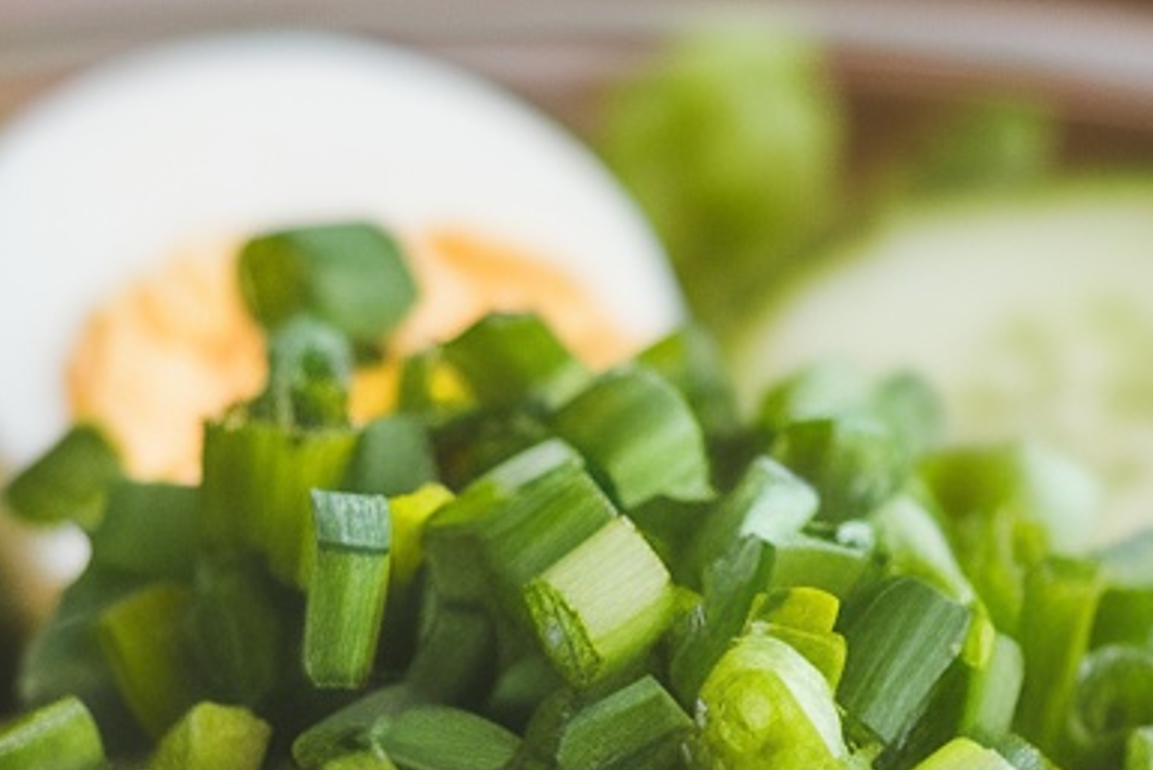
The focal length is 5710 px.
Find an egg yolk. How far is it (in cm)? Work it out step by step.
Location: (226, 346)
Opposite edges: (67, 382), (579, 283)
Apparent size = √((579 - 67)² + (382 - 283)²) = 521 px
Real size ≈ 3.7 cm
Depth = focal length · real size / apparent size = 5710 · 3.7 / 521 = 40.6 cm
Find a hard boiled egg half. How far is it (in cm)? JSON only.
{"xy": [214, 175], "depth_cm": 41.1}
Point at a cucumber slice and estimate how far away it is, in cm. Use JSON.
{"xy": [1124, 349], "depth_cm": 39.3}
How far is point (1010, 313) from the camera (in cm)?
39.6
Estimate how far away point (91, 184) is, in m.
0.41
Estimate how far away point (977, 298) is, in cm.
39.7
